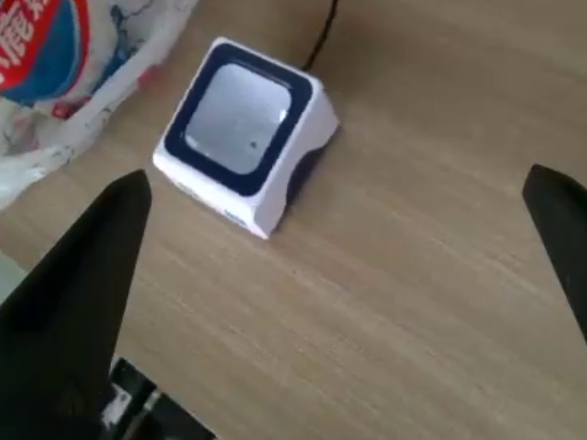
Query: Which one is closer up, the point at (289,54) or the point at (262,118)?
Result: the point at (262,118)
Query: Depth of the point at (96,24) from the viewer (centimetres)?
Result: 39.6cm
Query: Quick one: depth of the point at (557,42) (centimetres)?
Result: 36.9cm
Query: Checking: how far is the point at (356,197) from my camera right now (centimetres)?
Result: 36.1cm
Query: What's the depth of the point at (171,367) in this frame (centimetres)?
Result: 35.5cm
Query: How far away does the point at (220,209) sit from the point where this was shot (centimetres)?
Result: 34.9cm
